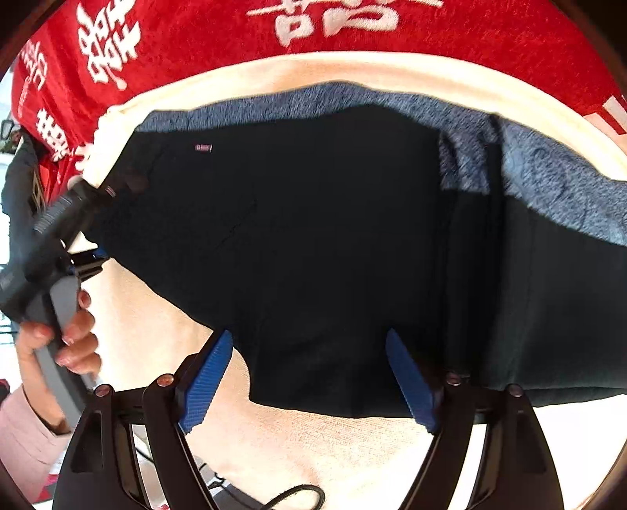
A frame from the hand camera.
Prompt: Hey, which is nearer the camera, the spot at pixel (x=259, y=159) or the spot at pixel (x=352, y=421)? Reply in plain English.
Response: The spot at pixel (x=352, y=421).

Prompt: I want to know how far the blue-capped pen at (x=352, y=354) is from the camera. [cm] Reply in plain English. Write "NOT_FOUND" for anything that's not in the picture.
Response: NOT_FOUND

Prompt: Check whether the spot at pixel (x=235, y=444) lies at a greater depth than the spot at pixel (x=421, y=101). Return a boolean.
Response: true

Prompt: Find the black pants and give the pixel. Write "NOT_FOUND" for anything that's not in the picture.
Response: (x=333, y=243)

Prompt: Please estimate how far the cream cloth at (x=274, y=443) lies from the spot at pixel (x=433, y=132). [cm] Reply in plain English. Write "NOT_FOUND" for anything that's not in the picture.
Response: approx 24.2 cm

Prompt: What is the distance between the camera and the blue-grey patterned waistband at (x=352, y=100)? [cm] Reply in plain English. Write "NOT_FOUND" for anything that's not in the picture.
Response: It's about 13.7 cm away.

